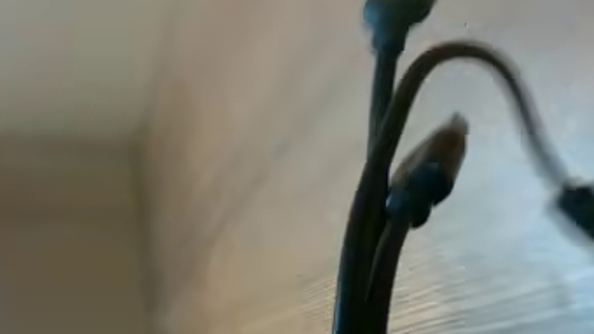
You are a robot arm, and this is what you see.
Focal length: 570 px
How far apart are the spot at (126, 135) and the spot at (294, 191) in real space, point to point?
I'd say 55.0 centimeters.
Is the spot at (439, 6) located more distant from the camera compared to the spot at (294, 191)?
no
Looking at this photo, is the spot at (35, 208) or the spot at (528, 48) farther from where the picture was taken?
The spot at (35, 208) sits farther back.
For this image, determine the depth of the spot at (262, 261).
44.3 centimeters, roughly.
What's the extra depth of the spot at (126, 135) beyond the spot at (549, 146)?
Depth difference is 67.6 centimeters.
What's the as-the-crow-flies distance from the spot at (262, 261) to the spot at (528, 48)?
They're about 28.5 centimeters apart.
